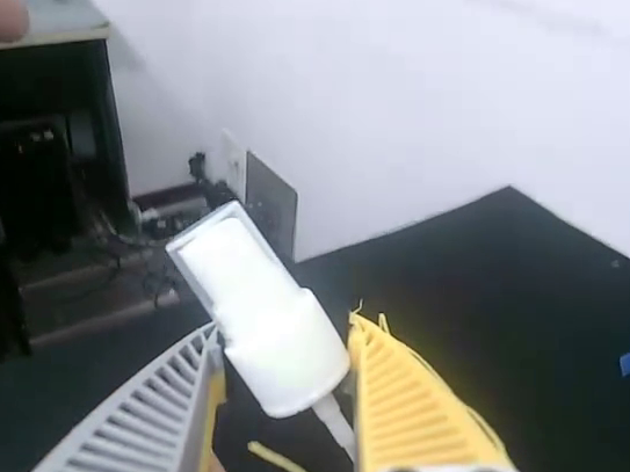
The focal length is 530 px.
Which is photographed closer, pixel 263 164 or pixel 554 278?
pixel 554 278

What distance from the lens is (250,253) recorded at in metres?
0.12

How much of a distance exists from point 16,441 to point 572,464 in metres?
0.45

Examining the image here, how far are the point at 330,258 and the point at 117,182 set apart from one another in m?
1.20

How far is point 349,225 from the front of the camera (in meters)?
1.08

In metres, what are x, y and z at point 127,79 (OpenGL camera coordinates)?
(-0.544, 0.453, -1.515)

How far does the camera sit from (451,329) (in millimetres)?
550

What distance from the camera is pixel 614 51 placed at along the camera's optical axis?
1.821ft

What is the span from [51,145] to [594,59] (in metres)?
1.36

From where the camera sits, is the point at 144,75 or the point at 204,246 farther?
the point at 144,75

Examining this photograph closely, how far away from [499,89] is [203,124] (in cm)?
113.0

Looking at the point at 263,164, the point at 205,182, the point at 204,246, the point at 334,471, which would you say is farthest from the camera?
the point at 205,182

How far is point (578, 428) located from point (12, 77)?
1435 millimetres

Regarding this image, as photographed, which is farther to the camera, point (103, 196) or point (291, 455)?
point (103, 196)

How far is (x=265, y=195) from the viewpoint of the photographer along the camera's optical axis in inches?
55.02

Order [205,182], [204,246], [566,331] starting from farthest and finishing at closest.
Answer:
1. [205,182]
2. [566,331]
3. [204,246]

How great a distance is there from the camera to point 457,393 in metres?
0.48

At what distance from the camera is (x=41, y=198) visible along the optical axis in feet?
5.00

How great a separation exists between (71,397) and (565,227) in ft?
1.99

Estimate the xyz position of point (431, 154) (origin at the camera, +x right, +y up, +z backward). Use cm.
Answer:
(18.1, 12.7, -82.9)

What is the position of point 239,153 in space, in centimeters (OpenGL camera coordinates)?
(-20.8, 22.7, -144.8)

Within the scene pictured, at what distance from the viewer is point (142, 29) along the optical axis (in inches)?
56.68

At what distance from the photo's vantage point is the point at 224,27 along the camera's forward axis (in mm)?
1265
